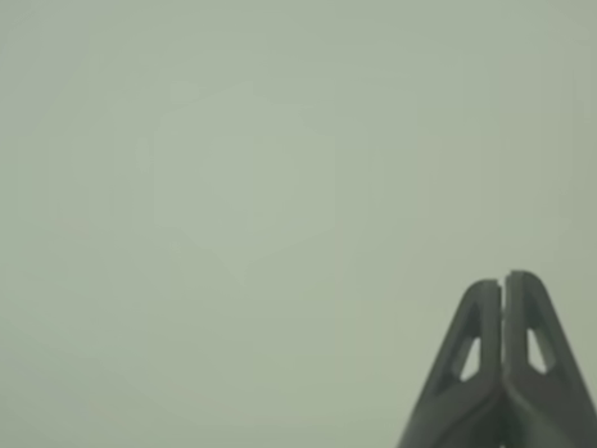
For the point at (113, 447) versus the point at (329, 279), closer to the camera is the point at (329, 279).
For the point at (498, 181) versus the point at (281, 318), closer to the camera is the point at (498, 181).
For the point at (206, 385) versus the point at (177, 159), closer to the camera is the point at (177, 159).
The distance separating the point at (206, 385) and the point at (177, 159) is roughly 0.35 meters.
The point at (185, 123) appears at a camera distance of 0.77 meters.
